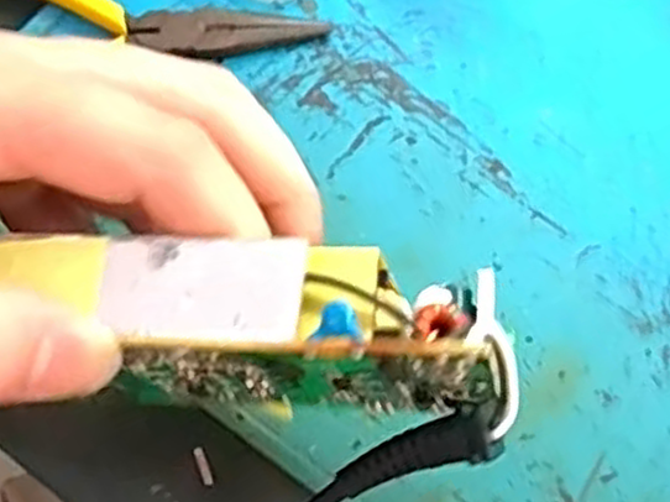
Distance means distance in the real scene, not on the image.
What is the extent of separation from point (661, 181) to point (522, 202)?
0.043m

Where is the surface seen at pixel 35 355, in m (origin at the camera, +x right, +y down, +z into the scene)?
(-0.053, 0.019, 0.169)

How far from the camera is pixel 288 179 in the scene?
0.208 m

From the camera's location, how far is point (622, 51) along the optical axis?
0.275 meters

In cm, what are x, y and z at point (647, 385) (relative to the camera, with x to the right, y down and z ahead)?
(8.8, 3.8, 24.4)

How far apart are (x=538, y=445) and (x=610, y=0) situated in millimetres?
143

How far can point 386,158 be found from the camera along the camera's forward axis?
271mm

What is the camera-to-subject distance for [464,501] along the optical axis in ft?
0.788

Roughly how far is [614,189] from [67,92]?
157 mm

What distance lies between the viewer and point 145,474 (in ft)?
0.824

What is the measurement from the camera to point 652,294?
0.252m

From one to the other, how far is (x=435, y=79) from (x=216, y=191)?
0.118 meters

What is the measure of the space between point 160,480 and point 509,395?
0.379 feet

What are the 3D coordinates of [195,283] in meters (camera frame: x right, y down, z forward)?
(-0.027, 0.007, 0.181)

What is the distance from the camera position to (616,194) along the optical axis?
0.858 feet

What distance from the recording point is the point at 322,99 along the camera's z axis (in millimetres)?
278

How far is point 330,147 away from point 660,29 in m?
0.112

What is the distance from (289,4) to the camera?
28.8 centimetres
